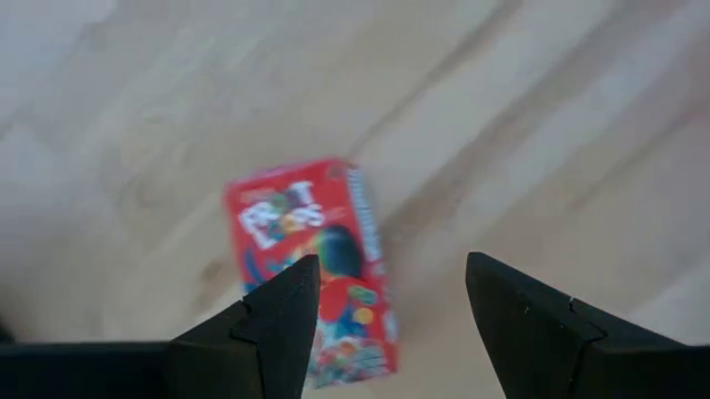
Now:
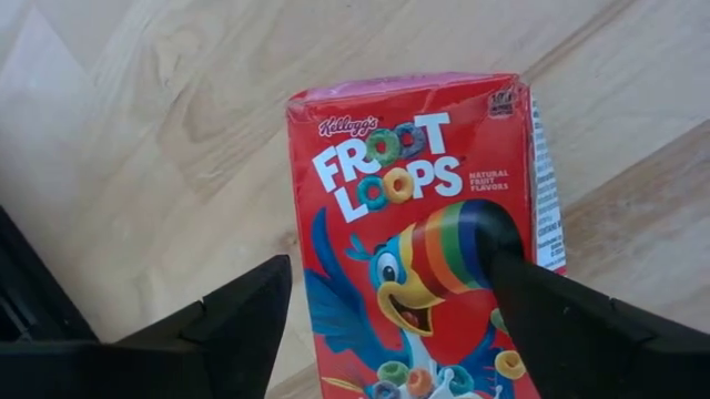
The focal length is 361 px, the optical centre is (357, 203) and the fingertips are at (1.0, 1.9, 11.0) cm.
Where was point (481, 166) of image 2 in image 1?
[331, 206]
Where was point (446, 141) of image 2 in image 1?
[311, 195]
